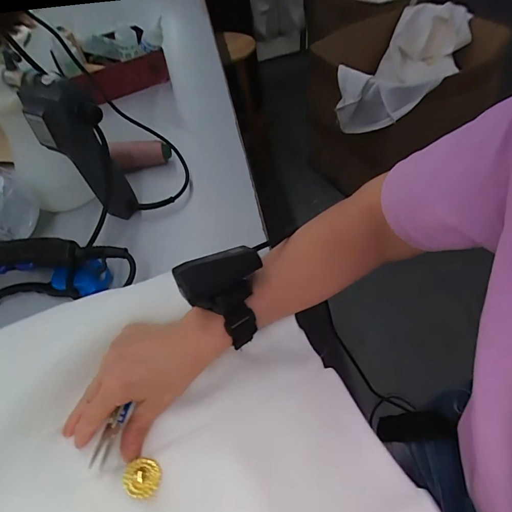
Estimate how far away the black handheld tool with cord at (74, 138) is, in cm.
48.7
